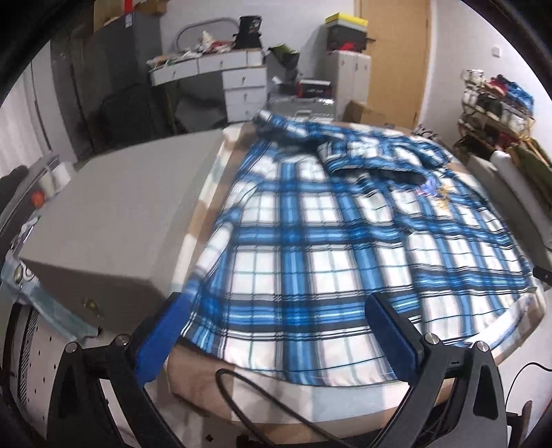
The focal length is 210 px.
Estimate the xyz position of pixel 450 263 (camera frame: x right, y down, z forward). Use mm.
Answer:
(212, 36, 195)

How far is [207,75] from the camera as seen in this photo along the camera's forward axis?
3.831 ft

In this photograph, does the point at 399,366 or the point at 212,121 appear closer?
the point at 399,366

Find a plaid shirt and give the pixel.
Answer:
(310, 241)

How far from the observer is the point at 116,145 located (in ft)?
4.59

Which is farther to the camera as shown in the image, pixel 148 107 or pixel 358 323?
pixel 148 107

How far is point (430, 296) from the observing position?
0.561 ft

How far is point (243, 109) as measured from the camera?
1360mm

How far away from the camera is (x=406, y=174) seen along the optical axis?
312mm

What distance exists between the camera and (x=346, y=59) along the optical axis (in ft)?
3.49

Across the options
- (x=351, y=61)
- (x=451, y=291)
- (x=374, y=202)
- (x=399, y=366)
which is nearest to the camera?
(x=399, y=366)

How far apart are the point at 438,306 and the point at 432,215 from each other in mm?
154

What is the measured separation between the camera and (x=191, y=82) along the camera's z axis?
3.977 feet

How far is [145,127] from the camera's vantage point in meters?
1.34

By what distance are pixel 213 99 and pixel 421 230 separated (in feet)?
5.37

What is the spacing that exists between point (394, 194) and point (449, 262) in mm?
135

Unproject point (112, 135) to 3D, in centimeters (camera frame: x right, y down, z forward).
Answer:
(-146.6, -87.3, 132.4)

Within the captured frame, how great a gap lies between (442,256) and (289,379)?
0.22 m
